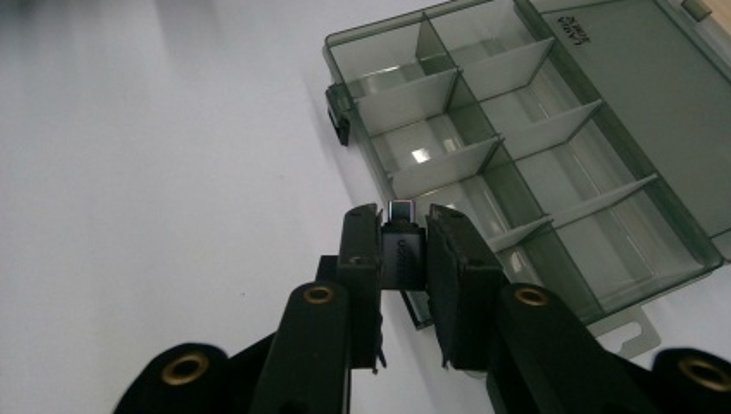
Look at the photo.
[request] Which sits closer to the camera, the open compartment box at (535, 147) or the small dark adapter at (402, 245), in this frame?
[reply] the small dark adapter
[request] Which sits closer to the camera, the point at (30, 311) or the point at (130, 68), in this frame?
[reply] the point at (30, 311)
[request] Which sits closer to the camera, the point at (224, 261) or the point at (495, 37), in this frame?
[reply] the point at (224, 261)
